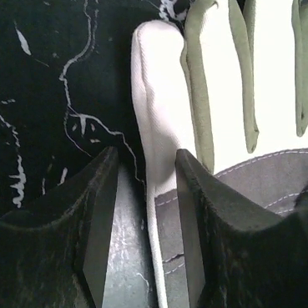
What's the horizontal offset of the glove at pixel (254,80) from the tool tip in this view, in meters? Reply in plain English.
Seen from the wrist camera, the glove at pixel (254,80) is offset from the fingertips by 0.057 m right.
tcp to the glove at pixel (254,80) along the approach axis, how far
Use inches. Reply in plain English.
Only counting the approach direction, the glove at pixel (254,80) is forward of the fingertip plane by 1.8 in.
